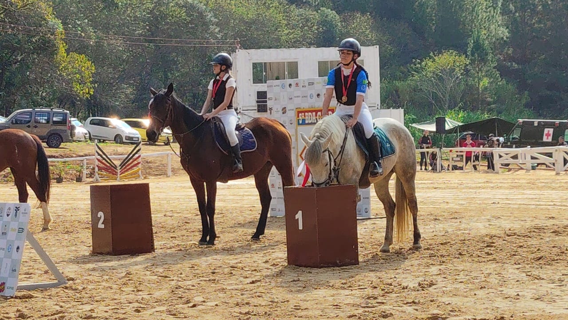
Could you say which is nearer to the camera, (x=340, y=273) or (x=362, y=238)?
(x=340, y=273)

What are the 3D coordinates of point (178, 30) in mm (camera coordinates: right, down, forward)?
(-9815, -12046, 73875)

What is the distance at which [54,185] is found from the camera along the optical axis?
27.5 m

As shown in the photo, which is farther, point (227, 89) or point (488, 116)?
point (488, 116)

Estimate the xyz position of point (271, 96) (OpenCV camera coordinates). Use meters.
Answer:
(-0.24, -1.27, 15.91)

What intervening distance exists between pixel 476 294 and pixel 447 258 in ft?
7.70

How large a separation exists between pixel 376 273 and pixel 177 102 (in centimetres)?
463

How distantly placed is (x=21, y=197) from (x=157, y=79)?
6177cm

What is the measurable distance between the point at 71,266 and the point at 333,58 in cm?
1635

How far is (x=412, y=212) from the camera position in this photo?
36.0 feet

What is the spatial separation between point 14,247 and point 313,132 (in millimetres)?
3629

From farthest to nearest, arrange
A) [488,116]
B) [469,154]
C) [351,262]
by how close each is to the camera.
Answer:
[488,116], [469,154], [351,262]

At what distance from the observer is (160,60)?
73.9 metres

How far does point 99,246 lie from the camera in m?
11.2

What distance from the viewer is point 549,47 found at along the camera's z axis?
260ft

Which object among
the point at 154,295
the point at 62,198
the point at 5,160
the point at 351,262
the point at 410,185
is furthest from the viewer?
the point at 62,198

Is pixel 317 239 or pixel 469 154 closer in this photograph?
pixel 317 239

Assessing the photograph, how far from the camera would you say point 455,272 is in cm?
862

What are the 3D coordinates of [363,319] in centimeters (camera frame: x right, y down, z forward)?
(64, 129, 646)

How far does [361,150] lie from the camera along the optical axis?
32.9 ft

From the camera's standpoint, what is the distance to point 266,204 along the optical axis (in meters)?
13.0

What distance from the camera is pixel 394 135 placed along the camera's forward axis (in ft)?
35.6

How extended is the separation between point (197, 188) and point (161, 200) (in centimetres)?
913
